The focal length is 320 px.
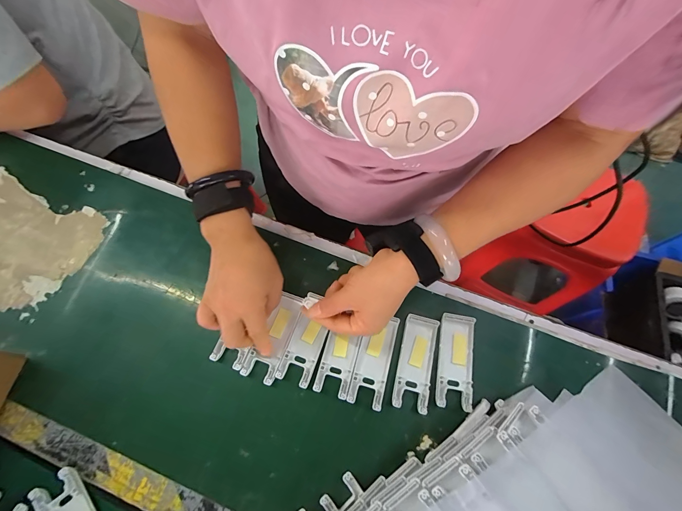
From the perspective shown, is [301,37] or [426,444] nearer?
[301,37]

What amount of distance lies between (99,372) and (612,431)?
1.770 feet

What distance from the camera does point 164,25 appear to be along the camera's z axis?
26.5 centimetres

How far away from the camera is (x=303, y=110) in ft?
0.76

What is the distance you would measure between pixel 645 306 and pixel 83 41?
4.364 feet

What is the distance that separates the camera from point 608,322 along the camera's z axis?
0.87m

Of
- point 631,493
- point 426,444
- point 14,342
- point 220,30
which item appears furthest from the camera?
point 14,342

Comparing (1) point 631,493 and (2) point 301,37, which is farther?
(1) point 631,493

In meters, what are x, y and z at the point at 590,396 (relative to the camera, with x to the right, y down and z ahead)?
(0.239, 0.135, 0.302)

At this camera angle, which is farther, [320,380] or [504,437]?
[320,380]

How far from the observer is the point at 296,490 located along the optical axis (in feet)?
1.05

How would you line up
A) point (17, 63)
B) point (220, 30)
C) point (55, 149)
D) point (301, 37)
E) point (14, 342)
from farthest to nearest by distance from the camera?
point (55, 149)
point (17, 63)
point (14, 342)
point (220, 30)
point (301, 37)

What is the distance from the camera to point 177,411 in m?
0.36

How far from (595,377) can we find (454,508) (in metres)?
0.20

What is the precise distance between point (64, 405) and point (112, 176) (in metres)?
0.32

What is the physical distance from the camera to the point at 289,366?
0.37 meters

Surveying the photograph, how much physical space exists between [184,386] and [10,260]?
0.30 m

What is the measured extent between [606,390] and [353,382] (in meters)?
0.25

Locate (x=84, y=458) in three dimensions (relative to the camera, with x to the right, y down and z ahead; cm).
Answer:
(-27.7, 22.0, 34.1)

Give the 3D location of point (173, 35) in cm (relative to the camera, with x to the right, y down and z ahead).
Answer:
(-14.3, -18.8, 26.9)

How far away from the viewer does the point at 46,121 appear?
0.49m

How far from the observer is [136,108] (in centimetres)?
64.3

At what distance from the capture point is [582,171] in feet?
0.86
